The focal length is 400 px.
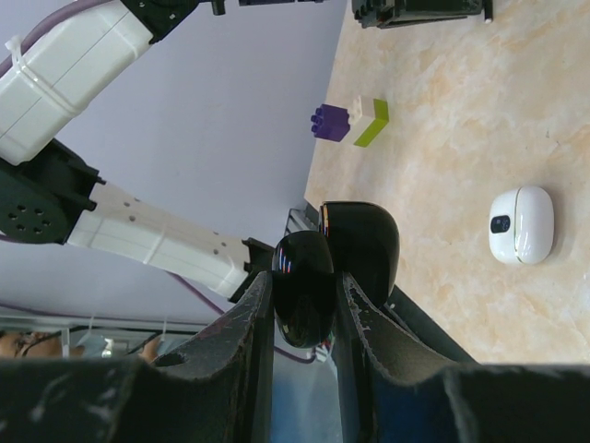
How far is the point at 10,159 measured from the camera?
1.195 feet

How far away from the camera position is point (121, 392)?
35 millimetres

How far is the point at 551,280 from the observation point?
0.821 ft

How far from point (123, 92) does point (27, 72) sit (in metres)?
0.413

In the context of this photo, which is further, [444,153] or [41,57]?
[444,153]

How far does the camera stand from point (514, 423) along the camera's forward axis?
0.030m

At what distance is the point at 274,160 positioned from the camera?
81.7 cm

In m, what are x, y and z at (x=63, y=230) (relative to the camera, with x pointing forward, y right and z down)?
(0.401, -0.226, 0.009)

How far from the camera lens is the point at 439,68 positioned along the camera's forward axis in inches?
15.94

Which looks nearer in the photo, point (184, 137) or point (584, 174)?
point (584, 174)

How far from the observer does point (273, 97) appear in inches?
30.64

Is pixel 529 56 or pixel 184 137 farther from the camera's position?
pixel 184 137

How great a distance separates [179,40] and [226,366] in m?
0.754

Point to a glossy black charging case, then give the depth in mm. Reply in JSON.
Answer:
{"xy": [361, 244], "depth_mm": 148}

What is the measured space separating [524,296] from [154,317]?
2.486ft

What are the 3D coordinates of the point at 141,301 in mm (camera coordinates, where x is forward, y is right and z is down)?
(839, -315, 164)

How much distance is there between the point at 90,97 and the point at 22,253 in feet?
1.800

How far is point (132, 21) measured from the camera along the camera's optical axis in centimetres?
31.3
